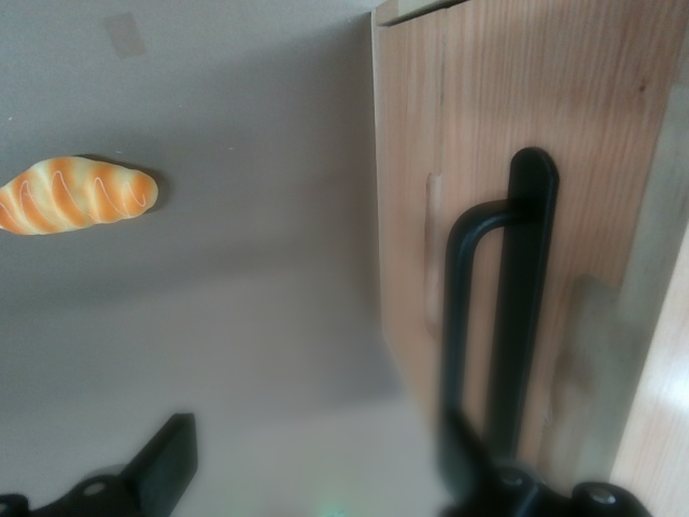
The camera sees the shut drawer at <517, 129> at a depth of 169 mm.
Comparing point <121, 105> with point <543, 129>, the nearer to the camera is point <543, 129>.
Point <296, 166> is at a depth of 400 mm.
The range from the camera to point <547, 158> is 151 mm.
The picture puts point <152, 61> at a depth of 345 mm.
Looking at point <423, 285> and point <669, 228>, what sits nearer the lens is point <669, 228>.
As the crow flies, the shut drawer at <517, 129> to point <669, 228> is 80 mm.
